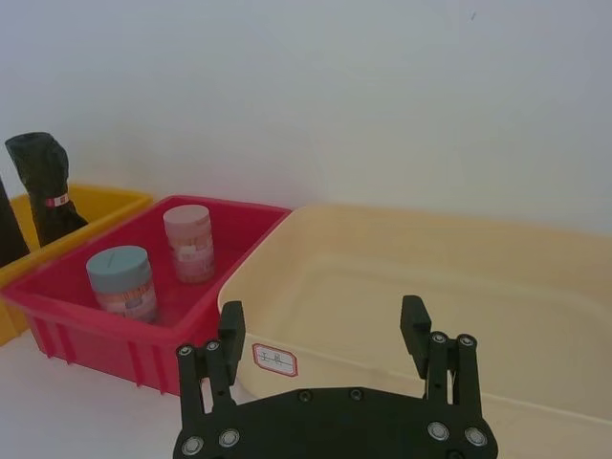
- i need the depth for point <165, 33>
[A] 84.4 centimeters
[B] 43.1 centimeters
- B
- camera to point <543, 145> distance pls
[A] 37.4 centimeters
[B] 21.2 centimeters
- A
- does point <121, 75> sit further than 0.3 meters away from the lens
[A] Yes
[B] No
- A
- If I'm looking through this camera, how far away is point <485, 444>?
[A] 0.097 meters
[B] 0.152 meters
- A
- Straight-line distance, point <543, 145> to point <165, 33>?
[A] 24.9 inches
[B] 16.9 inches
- B
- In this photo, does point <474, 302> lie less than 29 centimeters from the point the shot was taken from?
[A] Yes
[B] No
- B
